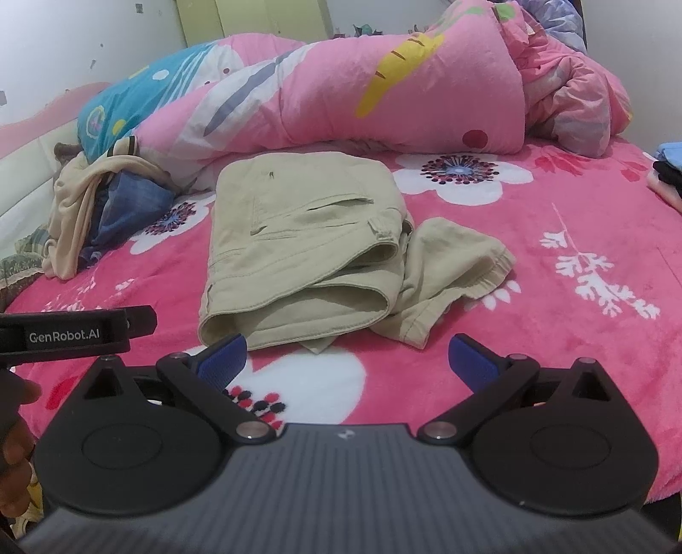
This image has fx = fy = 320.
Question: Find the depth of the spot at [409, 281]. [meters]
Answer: Around 0.218 meters

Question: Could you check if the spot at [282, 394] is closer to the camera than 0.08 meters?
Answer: Nope

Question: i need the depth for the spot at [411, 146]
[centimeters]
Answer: Around 53.3 centimeters

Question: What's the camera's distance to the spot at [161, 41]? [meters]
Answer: Around 1.532 meters

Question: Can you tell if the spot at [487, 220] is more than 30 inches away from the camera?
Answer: Nope

